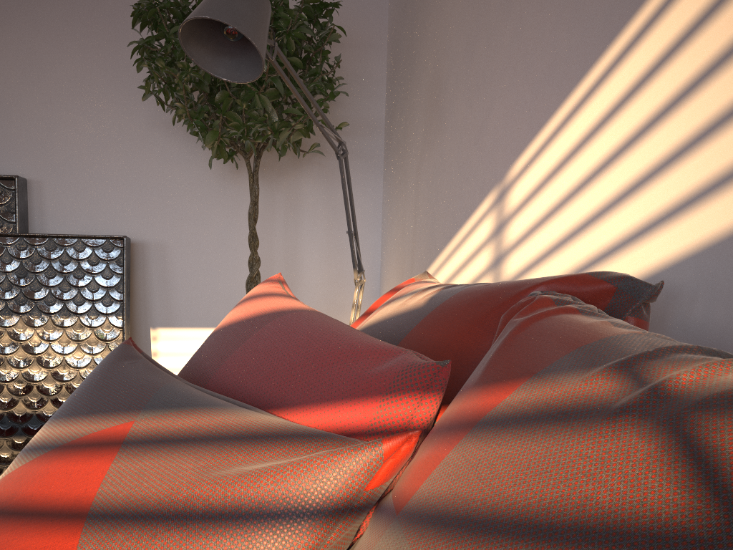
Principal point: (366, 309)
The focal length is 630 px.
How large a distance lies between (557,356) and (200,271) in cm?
244

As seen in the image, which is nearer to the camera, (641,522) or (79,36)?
(641,522)

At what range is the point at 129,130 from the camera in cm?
265

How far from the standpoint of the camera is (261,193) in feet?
9.08

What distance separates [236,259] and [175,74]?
92 centimetres

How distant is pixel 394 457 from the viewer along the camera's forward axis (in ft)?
1.74

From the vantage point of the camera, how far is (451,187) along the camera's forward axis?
176 cm

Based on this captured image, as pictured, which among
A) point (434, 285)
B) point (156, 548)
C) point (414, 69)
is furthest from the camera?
point (414, 69)

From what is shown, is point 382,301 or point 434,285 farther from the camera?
point 382,301

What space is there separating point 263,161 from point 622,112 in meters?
2.05

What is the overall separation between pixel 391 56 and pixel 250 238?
1.00 metres

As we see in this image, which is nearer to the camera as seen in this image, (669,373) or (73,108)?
(669,373)

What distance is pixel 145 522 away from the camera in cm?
53

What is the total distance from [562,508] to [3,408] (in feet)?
8.68

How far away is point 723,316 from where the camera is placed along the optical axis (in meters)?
0.70

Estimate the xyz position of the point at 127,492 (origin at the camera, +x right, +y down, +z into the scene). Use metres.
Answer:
(-0.21, 0.16, 0.57)

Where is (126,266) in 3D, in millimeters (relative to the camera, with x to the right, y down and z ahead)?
(-965, -176, 2547)

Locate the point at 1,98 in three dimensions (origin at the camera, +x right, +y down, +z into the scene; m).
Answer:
(-1.48, -0.86, 2.57)

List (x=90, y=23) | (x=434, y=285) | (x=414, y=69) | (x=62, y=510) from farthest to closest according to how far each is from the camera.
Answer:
(x=90, y=23)
(x=414, y=69)
(x=434, y=285)
(x=62, y=510)

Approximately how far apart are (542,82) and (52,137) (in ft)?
7.17

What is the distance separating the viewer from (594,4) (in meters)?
0.99

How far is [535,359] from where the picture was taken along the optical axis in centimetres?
53

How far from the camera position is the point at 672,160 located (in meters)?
0.79
